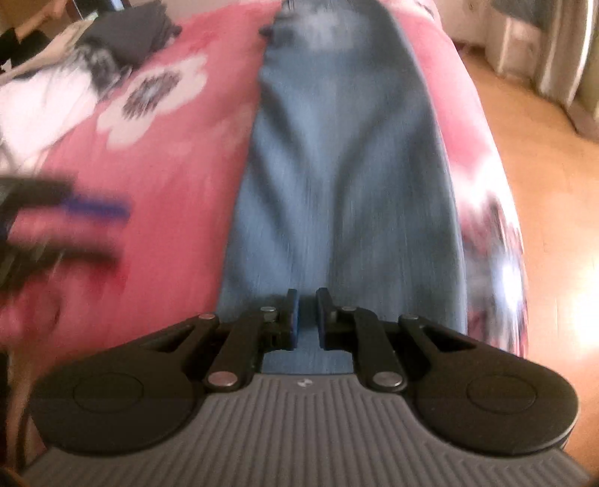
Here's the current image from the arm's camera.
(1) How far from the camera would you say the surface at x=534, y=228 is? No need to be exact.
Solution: 636 mm.
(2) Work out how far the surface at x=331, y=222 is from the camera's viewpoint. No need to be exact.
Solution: 144 mm.
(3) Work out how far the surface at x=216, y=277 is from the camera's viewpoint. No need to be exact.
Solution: 167 mm.
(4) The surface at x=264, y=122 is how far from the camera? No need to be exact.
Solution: 206 mm.
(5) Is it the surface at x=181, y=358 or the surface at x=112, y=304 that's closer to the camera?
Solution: The surface at x=181, y=358.
